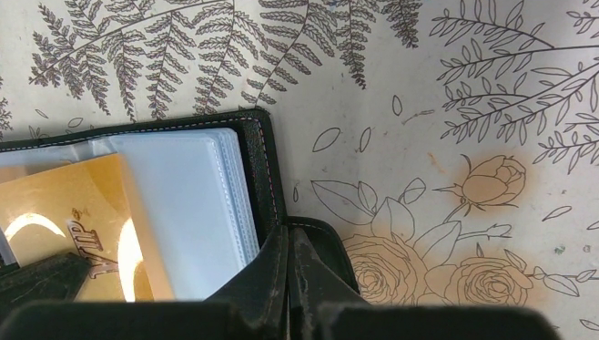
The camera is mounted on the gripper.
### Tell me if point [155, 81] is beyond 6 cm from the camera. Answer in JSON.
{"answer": true}

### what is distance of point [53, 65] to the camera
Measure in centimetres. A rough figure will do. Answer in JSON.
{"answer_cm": 16}

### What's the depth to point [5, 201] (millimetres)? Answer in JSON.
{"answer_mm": 160}

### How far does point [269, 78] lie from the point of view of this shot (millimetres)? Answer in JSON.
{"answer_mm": 137}

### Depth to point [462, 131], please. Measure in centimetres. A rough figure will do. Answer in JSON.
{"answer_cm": 13}

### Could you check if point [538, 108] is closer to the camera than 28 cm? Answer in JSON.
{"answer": true}

